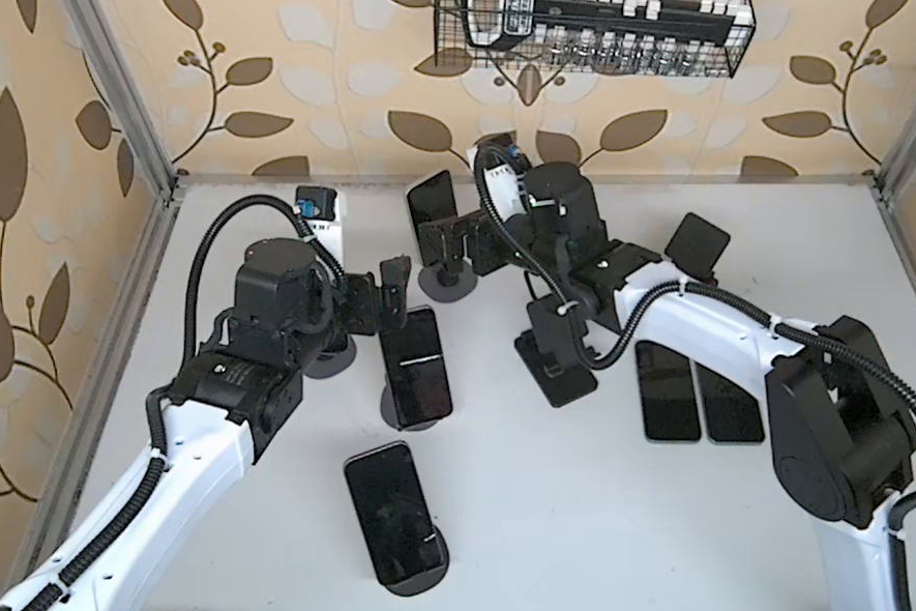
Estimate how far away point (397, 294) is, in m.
0.728
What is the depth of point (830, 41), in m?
1.067
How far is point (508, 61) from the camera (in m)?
1.130
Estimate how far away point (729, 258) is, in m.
1.002
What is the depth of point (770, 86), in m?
1.129
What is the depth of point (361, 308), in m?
0.718
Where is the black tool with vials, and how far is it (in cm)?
(606, 19), 85.6 cm
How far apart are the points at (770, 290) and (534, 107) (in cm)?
43.9
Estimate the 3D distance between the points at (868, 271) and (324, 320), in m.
0.843
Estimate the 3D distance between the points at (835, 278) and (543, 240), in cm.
57.9
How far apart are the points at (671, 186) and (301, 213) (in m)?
0.730
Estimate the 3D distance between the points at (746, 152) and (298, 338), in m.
0.870
